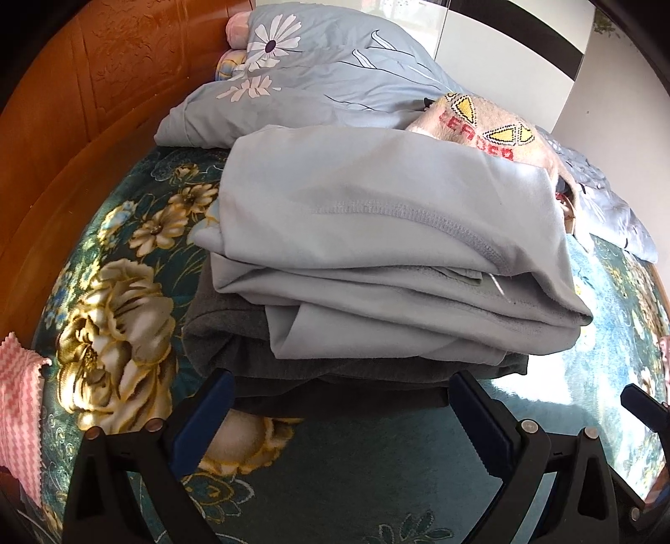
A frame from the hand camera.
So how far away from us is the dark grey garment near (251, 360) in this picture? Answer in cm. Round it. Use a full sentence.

The dark grey garment near (251, 360) has a depth from the camera of 13 centimetres.

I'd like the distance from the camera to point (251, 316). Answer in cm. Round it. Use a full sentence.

Point (251, 316) lies at roughly 12 centimetres from the camera.

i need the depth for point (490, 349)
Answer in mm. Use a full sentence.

The camera sees point (490, 349) at a depth of 122 millimetres.

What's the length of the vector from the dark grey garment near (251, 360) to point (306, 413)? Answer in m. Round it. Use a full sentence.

The 3D distance between the dark grey garment near (251, 360) and point (306, 413) comes to 0.10 metres.

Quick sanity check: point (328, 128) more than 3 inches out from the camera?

Yes

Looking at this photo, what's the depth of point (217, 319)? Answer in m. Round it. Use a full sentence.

Point (217, 319) sits 0.11 metres from the camera.

